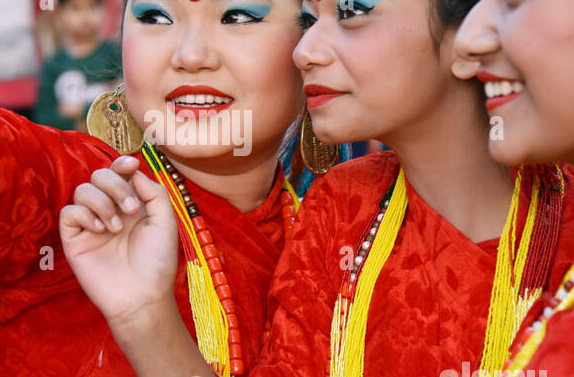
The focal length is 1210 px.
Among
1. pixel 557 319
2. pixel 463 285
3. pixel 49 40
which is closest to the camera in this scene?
pixel 557 319

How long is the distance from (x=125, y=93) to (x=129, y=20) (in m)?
0.16

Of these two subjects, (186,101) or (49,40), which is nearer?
(186,101)

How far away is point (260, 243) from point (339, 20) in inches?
19.7

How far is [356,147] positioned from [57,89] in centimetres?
375

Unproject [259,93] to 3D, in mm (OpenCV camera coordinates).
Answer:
(-57, -195, 2479)

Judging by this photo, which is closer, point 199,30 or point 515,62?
point 515,62

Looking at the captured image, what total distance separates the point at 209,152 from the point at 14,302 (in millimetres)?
490

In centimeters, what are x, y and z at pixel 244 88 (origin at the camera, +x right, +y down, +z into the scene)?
(-9, -20, 247)

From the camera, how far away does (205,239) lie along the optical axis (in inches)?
97.3

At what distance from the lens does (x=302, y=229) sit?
96.1 inches

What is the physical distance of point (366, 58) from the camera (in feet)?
7.75

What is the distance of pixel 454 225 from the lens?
7.97ft

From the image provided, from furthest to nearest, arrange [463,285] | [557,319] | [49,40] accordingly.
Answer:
[49,40] → [463,285] → [557,319]

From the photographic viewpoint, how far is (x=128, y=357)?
6.81 feet

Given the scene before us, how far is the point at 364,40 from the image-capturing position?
238 centimetres

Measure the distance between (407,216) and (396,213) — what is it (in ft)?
0.08

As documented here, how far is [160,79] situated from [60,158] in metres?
0.32

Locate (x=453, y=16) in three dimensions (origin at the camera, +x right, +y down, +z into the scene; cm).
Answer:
(33, -35, 247)

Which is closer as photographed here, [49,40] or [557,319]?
[557,319]

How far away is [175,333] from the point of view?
2.07 meters

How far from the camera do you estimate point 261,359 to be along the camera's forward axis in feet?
7.71

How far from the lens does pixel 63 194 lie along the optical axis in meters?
2.22
